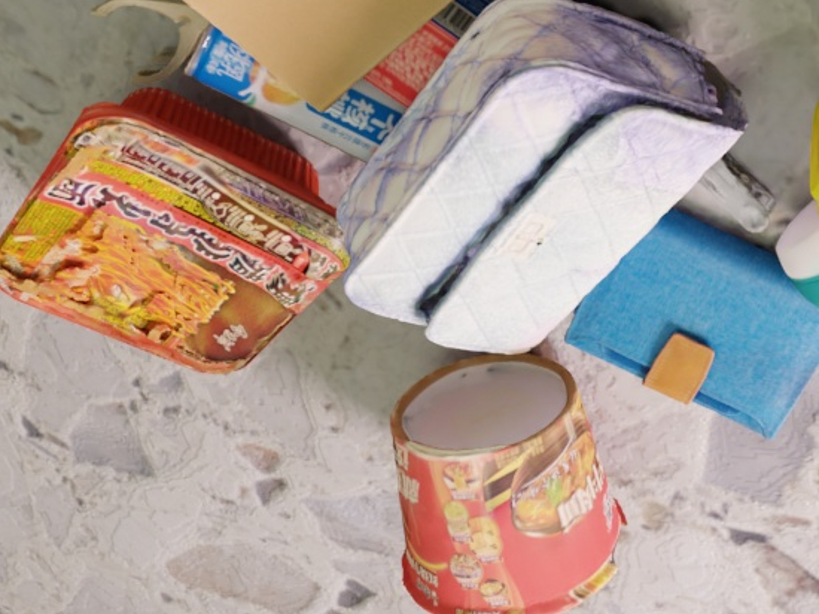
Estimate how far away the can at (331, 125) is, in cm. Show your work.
Edges: (198, 43), (389, 134)
Real span: about 10.9 cm
Apparent span = sqrt((389 - 198)^2 + (134 - 43)^2) = 212 px
Focal length: about 1370 px
Distance = focal length * real span / apparent span = 1370 * 10.9 / 212 = 70.4 cm
